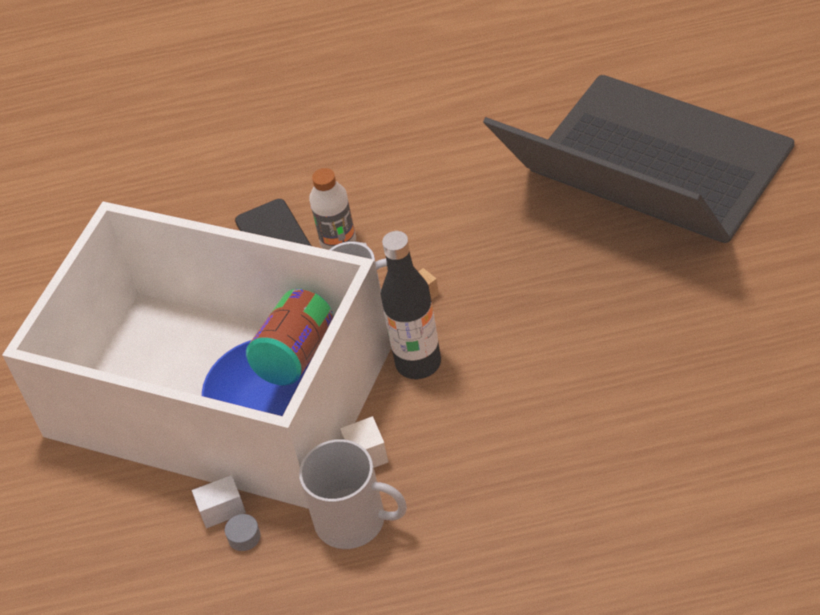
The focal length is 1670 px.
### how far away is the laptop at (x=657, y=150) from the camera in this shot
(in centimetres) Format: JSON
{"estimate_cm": 231}

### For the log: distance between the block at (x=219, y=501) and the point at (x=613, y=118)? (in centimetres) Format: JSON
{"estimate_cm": 81}

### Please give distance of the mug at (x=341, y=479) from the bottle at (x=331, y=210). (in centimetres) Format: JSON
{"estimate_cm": 39}

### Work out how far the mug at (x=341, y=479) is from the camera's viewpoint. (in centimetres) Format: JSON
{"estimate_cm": 200}

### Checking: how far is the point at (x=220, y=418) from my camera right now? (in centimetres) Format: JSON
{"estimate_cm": 192}

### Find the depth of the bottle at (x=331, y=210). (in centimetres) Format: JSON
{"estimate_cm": 221}

